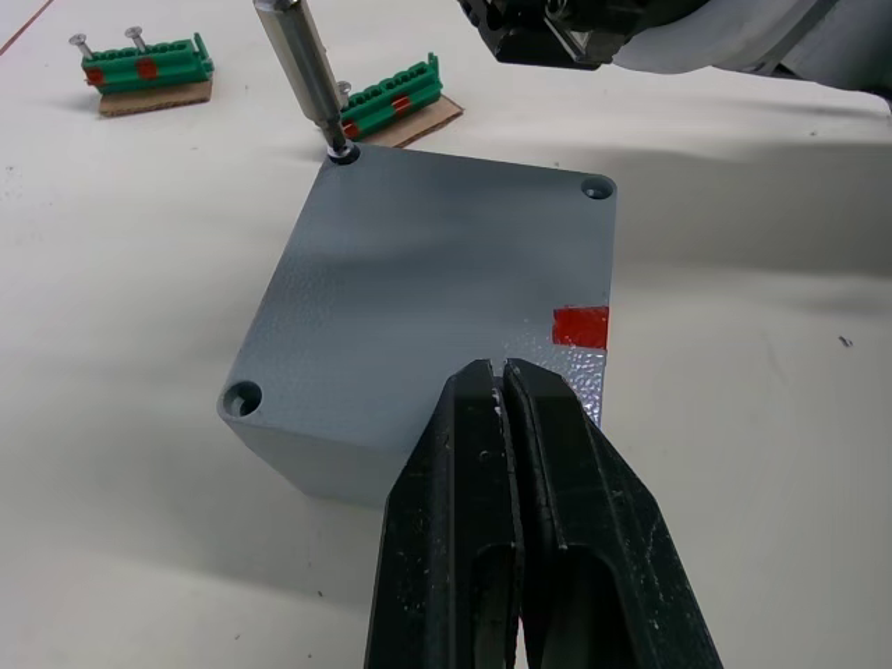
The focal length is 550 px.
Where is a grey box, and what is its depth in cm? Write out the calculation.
Location: (428, 264)
Opposite edges: (258, 310), (603, 355)
Size in pixels = √((603 − 258)² + (355 − 310)²) = 348 px
Actual size ≈ 6.9 cm
Depth = focal length × actual size / size in pixels = 550 × 6.9 / 348 = 10.9 cm
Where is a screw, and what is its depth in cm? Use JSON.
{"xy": [134, 34], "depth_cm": 21.1}
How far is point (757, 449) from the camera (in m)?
0.151
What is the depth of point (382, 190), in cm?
12.8
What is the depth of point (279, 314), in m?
0.110
